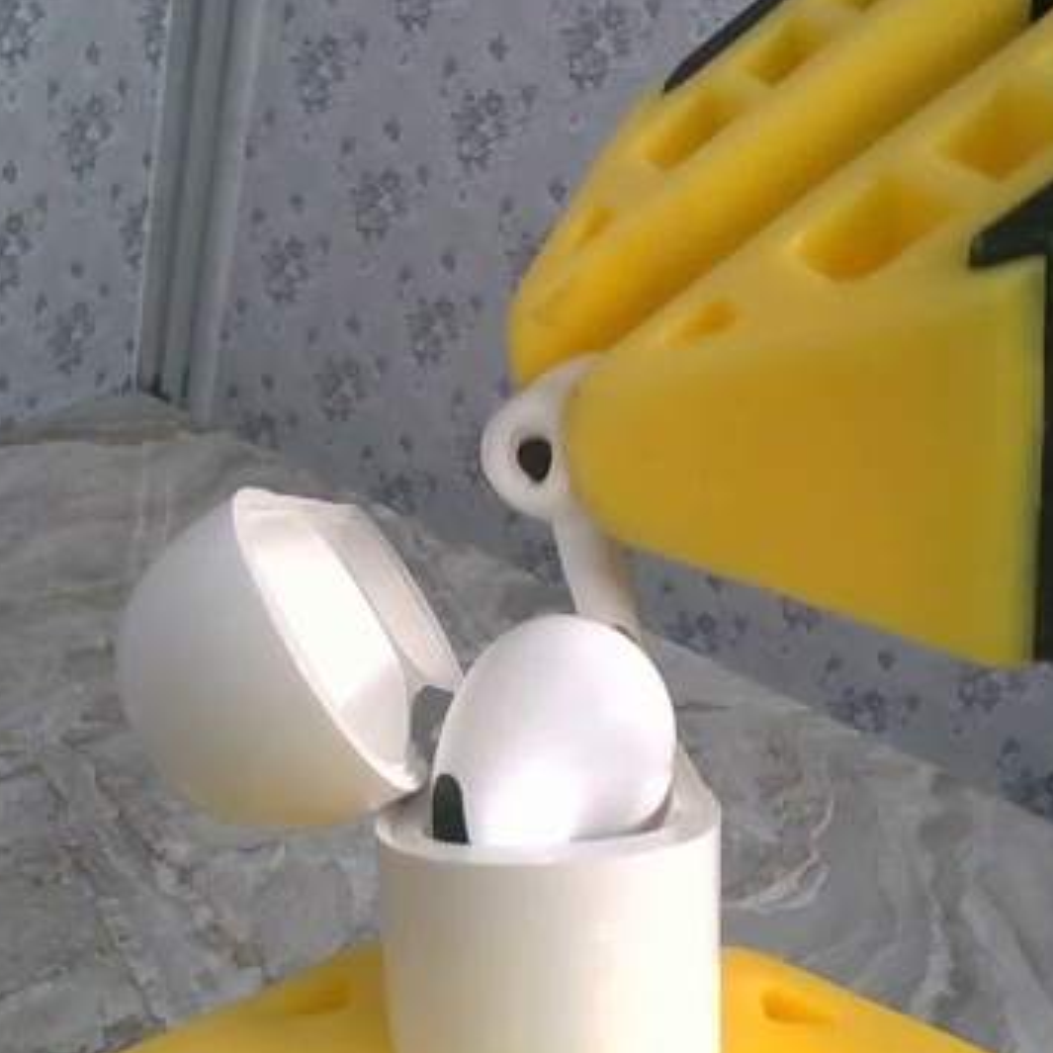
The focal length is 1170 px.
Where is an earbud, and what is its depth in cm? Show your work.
Pixel: (559, 743)
Edges: (443, 731), (674, 731)
Apparent size = 674 − 443 = 231 px
True size ≈ 1.4 cm
Depth = focal length × true size ÷ apparent size = 1170 × 1.4 ÷ 231 = 7.1 cm
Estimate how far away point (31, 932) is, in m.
0.408
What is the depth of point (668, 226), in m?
0.109
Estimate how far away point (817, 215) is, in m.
0.092
